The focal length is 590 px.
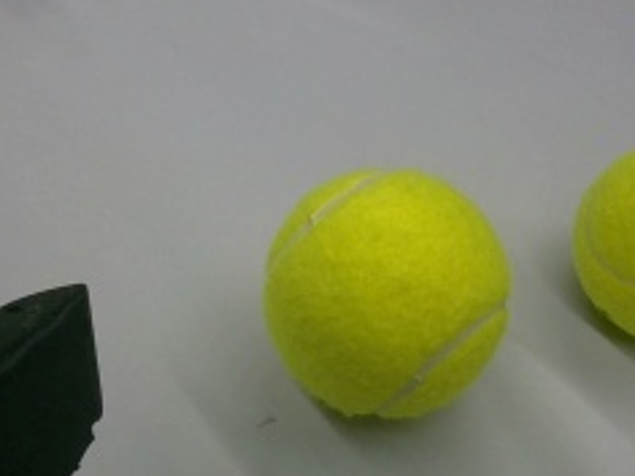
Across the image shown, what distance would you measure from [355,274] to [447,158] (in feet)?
0.469

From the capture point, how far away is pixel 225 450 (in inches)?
6.34

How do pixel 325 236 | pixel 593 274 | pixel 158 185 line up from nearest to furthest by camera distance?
pixel 325 236, pixel 593 274, pixel 158 185

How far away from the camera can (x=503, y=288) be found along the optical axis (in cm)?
14.2

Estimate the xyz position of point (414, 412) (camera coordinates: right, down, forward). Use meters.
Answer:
(0.025, 0.044, 0.147)

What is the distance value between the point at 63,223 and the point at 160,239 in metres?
0.035

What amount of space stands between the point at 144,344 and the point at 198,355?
0.017 meters

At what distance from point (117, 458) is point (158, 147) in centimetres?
13.1

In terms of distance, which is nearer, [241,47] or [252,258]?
[252,258]

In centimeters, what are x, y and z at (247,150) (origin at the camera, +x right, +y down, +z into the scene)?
(-2.9, -3.6, 24.9)

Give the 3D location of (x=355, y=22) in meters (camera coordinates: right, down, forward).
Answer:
(0.021, -0.119, 0.331)

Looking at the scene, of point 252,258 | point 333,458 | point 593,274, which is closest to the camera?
point 333,458

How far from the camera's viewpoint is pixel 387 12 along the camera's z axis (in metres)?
0.343

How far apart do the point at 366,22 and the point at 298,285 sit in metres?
0.236

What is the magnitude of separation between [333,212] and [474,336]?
4.4cm

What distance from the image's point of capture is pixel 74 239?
0.207 meters

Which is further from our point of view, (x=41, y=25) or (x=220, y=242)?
(x=41, y=25)

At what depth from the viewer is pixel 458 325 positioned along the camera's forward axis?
13.1cm

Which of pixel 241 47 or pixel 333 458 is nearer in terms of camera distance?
pixel 333 458

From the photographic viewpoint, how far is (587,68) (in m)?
0.324

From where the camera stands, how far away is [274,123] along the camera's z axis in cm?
26.3

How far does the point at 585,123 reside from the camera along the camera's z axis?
0.287 m

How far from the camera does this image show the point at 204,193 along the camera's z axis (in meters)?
0.229
